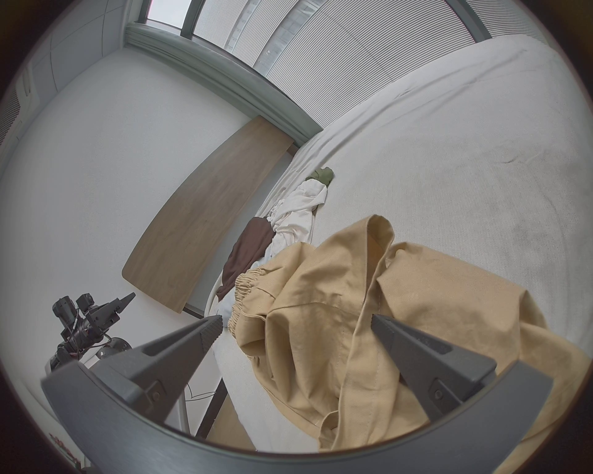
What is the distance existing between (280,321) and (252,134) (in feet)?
4.34

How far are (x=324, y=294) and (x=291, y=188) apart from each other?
64.9 centimetres

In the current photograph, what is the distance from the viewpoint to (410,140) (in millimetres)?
247

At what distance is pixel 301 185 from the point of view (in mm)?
473

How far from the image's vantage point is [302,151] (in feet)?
3.45

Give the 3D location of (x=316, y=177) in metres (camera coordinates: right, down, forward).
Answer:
(0.060, -0.174, 0.444)

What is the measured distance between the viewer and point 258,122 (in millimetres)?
1115

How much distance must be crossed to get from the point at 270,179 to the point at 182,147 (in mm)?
668

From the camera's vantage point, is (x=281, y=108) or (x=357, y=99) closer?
(x=357, y=99)

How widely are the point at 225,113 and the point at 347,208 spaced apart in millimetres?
1405

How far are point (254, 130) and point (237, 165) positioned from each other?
37.1 centimetres

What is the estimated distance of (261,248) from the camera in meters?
0.44

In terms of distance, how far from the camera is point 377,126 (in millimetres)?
390

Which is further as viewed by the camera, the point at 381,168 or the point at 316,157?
the point at 316,157

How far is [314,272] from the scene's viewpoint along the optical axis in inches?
4.77

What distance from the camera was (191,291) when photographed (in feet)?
2.41

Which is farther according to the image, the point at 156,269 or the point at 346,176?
the point at 156,269

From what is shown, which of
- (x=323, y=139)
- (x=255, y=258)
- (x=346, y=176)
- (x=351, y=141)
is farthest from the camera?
(x=323, y=139)

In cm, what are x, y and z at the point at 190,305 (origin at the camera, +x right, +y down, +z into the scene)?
(-59.5, 38.1, 76.5)

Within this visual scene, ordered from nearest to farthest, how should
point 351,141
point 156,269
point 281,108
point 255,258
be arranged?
point 255,258
point 351,141
point 156,269
point 281,108

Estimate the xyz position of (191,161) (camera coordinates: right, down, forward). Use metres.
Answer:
(-0.681, -0.495, 0.868)

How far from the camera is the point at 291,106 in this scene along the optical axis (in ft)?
3.24

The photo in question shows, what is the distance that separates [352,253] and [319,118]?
1.37 m
